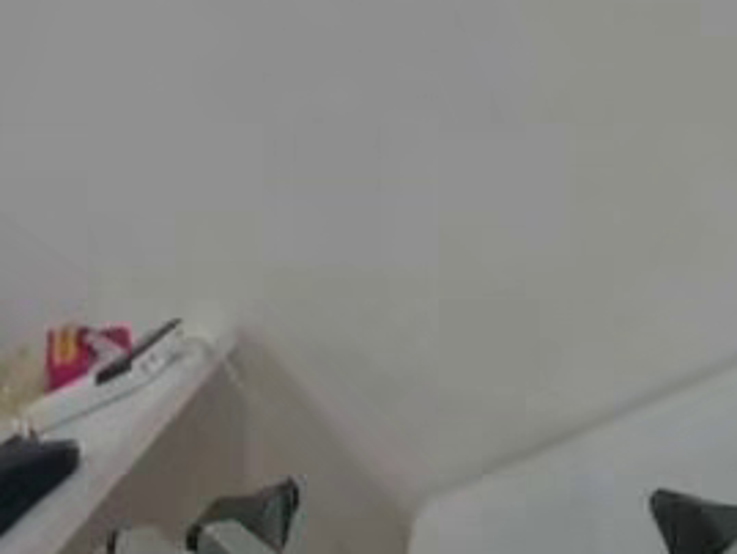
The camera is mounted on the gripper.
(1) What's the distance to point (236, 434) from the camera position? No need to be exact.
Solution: Its depth is about 0.75 m.
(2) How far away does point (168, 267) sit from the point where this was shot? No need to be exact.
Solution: It's roughly 0.73 m from the lens.
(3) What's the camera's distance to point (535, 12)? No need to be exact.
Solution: About 0.62 m from the camera.
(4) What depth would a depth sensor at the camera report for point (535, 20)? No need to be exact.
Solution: Depth: 0.62 m.
